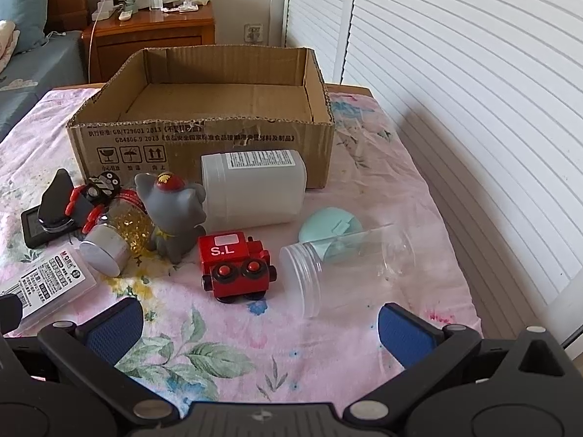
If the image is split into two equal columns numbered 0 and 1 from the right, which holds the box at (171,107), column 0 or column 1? column 1
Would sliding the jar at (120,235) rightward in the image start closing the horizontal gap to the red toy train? yes
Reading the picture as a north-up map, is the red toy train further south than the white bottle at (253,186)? yes
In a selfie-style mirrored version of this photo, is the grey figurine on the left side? no
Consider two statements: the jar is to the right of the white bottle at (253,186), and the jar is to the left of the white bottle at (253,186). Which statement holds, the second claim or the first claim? the second claim
